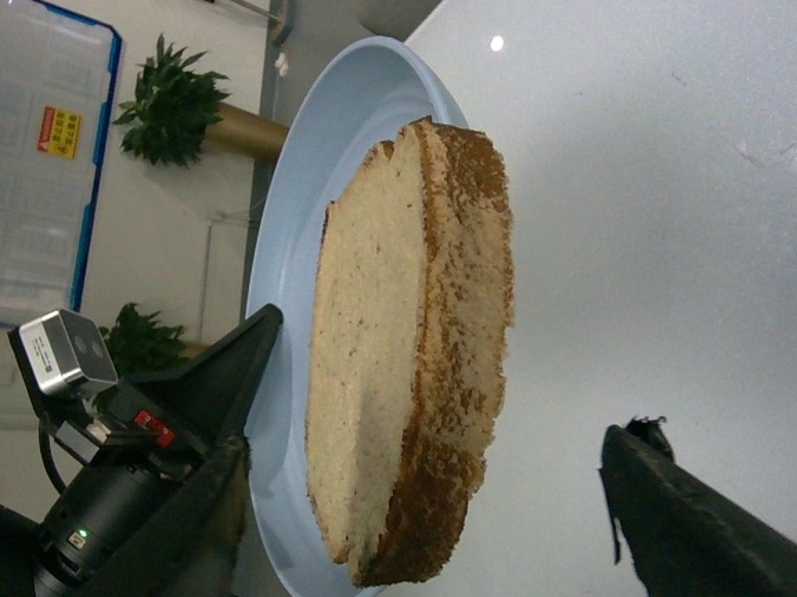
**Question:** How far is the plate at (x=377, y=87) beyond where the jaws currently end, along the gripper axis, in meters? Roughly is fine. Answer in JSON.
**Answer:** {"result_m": 0.14}

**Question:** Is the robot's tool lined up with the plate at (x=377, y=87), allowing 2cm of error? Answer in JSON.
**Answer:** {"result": false}

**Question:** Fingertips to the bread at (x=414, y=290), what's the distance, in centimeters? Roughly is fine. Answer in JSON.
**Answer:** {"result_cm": 3}

